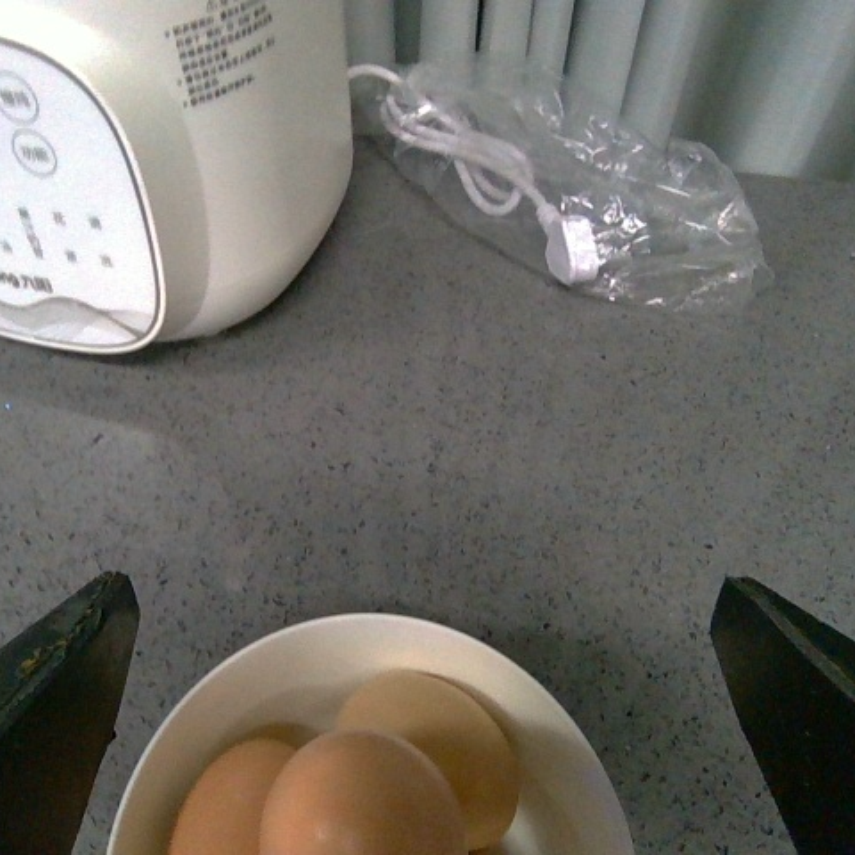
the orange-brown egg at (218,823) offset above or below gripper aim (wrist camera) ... Down by 0.092 meters
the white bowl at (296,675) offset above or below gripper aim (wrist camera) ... Down by 0.086 meters
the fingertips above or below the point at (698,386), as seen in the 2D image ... Below
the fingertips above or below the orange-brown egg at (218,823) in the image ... Above
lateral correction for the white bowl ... Left
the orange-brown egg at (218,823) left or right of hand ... Left
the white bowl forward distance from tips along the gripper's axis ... 0.061 meters
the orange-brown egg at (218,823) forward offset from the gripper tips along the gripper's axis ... 0.022 meters
